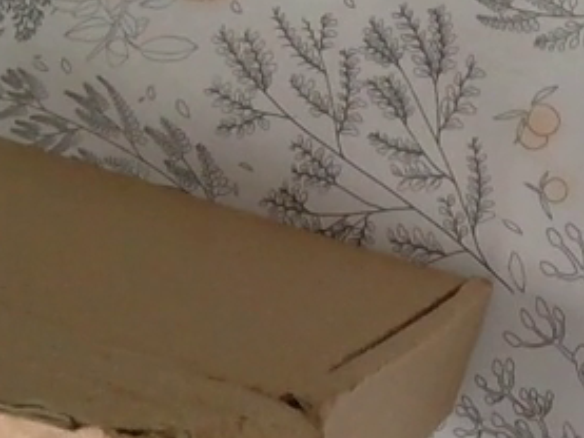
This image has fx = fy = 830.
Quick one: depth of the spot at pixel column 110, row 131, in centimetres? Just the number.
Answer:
28.3
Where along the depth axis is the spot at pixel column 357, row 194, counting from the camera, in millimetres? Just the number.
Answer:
252
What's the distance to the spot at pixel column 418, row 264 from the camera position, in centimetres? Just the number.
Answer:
24.4
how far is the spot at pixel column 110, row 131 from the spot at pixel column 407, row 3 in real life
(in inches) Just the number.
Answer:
4.3
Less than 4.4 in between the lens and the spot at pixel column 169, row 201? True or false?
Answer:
false
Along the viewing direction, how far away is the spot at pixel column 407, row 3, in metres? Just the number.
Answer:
0.245
